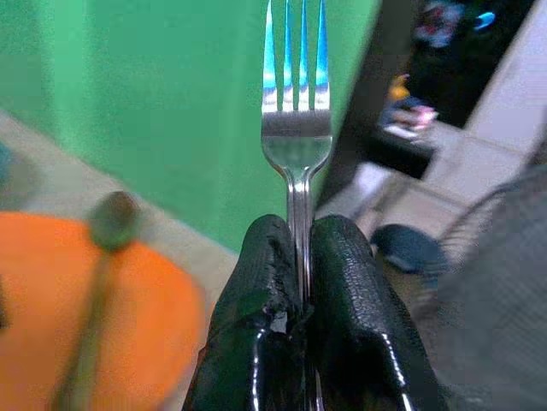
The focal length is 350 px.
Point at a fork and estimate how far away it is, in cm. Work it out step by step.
Position in the image: (297, 136)
Edges: (265, 156), (328, 156)
Span in pixels = 328 − 265 = 63 px
Actual span ≈ 2.1 cm
Depth = focal length × actual span / span in pixels = 350 × 2.1 / 63 = 11.7 cm
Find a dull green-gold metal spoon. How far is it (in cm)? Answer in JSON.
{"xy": [114, 218], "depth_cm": 31.0}
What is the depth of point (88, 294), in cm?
26.1
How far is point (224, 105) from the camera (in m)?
0.262
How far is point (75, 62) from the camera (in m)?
0.339
